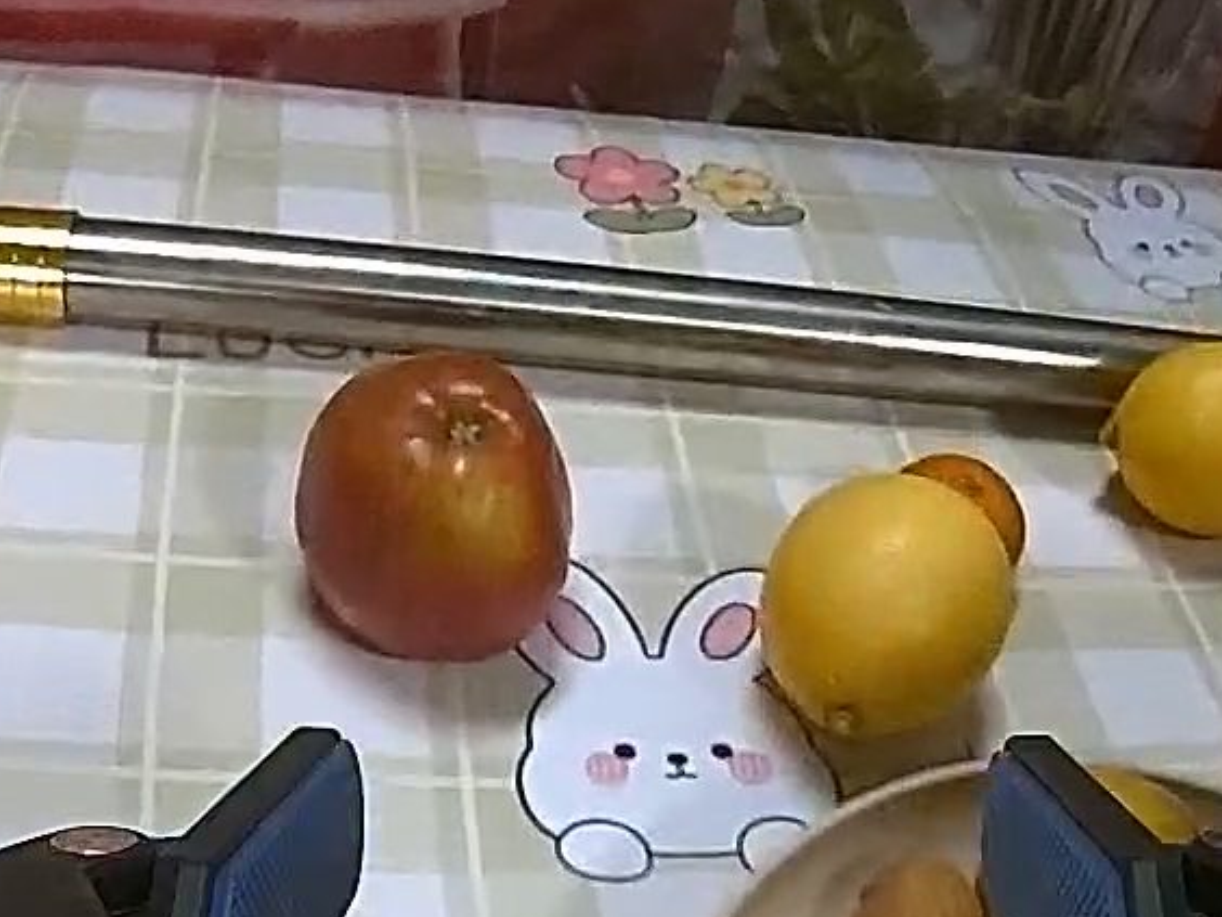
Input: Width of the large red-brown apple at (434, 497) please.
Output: 5.8 cm
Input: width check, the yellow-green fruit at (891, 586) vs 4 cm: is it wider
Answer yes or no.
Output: yes
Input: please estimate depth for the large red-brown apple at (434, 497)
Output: 32.5 cm
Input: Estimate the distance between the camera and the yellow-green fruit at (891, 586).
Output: 33.6 cm
